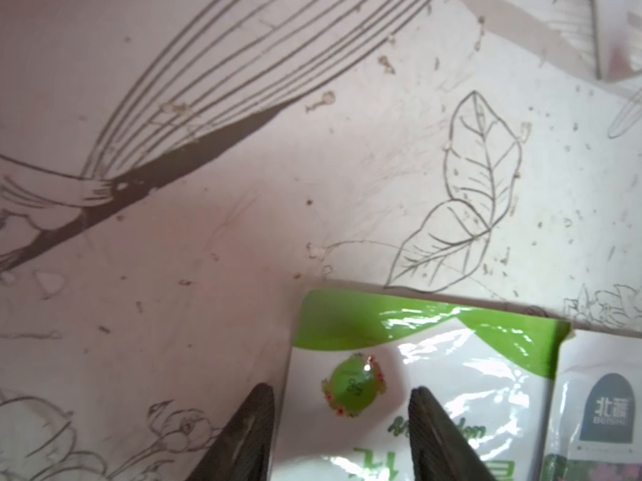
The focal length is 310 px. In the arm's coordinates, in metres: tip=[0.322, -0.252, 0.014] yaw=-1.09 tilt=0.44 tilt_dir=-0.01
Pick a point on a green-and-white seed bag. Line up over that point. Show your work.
Green-and-white seed bag: at (423, 368)
Going straight down, the gripper lands at: (342, 398)
Gap right in the image ≈ 0.027 m
Gap up in the image ≈ 0.006 m
Image right, in the arm's axes = (cos(yaw), sin(yaw)) = (cos(-1.09), sin(-1.09)) = (0.462, -0.887)
Image up, in the arm's axes = (-sin(yaw), cos(yaw)) = (0.887, 0.462)
Move = gap right × image right + gap up × image up = 0.027 × (0.462, -0.887) + 0.006 × (0.887, 0.462) = (0.018, -0.021) m
Goal = tip + move = (0.322, -0.252) + (0.018, -0.021) = (0.340, -0.273) m
Distance to move = √(0.018² + (-0.021)²) = 0.028 m
Lined up before the move (within 0.02 m)? 0.028 ≥ 0.02, so no
